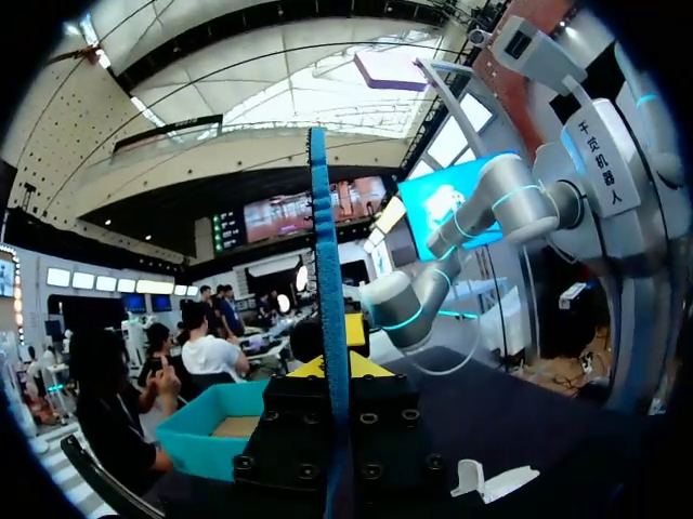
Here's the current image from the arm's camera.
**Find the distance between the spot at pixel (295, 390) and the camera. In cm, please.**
Depth: 7.6 cm.

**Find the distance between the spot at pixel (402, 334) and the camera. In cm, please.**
Depth: 45.1 cm.

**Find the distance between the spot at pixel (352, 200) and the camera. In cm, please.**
Depth: 703.2 cm.

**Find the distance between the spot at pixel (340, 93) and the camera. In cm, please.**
Depth: 424.0 cm.

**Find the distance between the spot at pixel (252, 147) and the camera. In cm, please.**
Depth: 508.8 cm.

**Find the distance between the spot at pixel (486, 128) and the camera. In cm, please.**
Depth: 215.2 cm.

